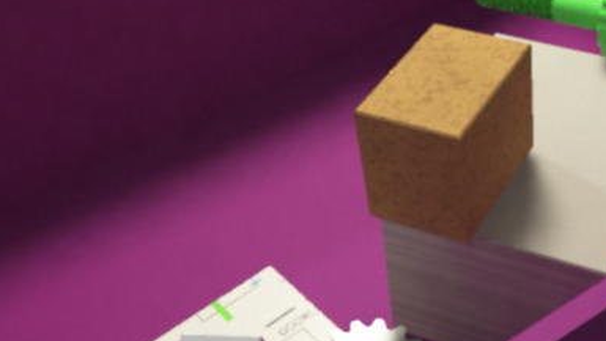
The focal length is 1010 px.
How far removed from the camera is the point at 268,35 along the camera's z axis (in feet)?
1.793

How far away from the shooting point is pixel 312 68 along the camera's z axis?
22.66 inches

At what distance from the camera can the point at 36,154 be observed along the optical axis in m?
0.516

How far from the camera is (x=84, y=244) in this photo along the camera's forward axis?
0.498m

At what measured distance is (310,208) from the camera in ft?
1.625
